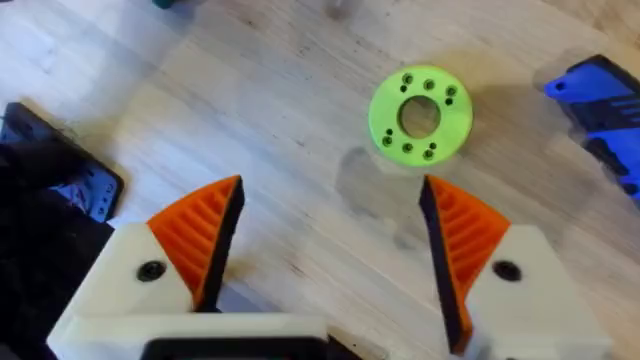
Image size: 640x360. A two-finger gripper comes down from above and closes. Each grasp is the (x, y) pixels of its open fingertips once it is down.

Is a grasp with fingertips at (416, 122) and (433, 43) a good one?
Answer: Yes

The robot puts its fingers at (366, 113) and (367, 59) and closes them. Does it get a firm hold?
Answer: No

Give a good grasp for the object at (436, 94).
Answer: [[387, 66], [418, 115]]

